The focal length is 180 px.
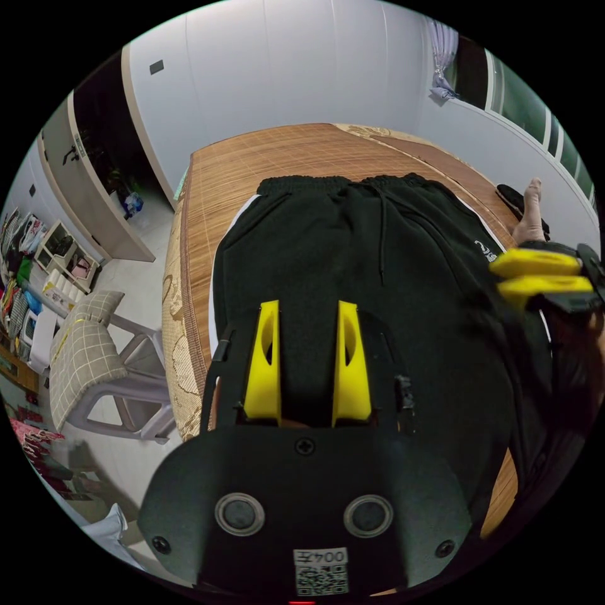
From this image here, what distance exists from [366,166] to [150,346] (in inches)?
44.93

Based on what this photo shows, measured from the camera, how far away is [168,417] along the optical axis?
1.838 feet

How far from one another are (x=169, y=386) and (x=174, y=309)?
11.0 cm

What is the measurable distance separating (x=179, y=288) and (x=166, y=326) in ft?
0.203

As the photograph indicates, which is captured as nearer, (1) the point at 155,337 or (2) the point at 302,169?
(2) the point at 302,169

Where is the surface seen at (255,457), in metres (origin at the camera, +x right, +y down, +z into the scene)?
(-0.015, 0.047, 0.042)

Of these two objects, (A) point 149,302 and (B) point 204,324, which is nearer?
(B) point 204,324

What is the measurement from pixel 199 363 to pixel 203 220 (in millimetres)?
282

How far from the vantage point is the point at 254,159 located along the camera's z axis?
484 millimetres

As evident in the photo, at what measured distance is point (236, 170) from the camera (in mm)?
435

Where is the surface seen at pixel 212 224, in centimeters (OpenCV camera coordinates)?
(-17.9, -16.0, 29.4)

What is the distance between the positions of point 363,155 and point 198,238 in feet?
2.059

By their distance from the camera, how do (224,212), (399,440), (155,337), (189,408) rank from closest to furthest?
(399,440) → (189,408) → (224,212) → (155,337)

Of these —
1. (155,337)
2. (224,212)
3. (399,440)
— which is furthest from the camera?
(155,337)

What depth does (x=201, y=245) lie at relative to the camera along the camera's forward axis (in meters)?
0.269

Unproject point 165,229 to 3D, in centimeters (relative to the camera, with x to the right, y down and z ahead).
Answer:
(-142.4, -79.5, 137.7)

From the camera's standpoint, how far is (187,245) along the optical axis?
27.4 centimetres

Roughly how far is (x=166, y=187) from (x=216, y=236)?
6.286ft

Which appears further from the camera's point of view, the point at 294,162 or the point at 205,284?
the point at 294,162

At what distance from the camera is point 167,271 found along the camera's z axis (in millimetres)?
266

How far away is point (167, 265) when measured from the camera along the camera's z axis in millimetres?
274

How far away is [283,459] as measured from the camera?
43 mm

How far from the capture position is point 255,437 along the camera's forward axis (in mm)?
48
